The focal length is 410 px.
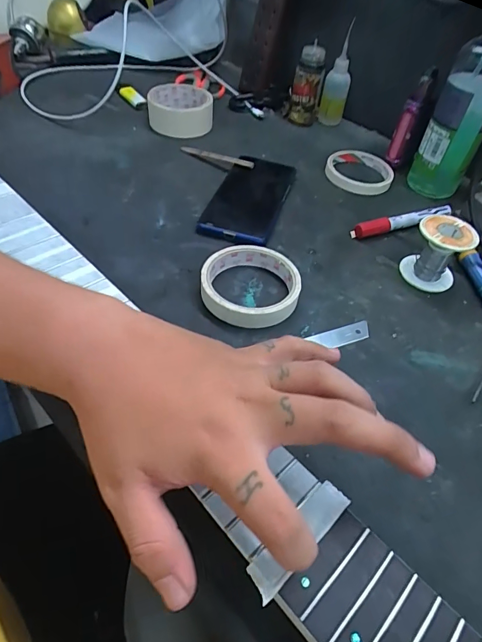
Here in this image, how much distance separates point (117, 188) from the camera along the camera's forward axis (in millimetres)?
487

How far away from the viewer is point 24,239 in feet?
1.15

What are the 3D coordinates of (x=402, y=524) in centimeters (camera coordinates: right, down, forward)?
(10.5, 13.1, 25.8)

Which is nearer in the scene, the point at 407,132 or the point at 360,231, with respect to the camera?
the point at 360,231

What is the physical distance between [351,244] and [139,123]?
14.49 inches

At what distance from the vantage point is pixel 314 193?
51.0 centimetres

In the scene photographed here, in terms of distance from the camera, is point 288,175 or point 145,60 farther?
point 145,60

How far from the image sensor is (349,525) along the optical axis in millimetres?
226

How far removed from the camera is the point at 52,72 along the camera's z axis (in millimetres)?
682

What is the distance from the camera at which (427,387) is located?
1.082 ft

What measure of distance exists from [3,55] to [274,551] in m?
0.73

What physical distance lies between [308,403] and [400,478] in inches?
4.82

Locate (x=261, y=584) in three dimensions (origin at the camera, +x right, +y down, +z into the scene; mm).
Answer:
(11, 134, 204)

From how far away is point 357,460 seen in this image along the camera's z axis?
0.28 m

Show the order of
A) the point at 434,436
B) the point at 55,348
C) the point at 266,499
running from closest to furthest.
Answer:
1. the point at 266,499
2. the point at 55,348
3. the point at 434,436

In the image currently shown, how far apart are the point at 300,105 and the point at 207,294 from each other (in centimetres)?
42.3

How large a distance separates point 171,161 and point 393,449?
0.46m

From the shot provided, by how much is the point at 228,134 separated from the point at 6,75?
353 mm

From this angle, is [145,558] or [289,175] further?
[289,175]

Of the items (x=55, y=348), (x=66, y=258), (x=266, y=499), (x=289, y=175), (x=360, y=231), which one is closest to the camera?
(x=266, y=499)

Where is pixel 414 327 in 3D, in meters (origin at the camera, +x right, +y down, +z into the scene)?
(0.160, 0.006, 0.373)

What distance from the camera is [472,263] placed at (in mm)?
416

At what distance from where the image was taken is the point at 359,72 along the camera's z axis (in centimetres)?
60.9
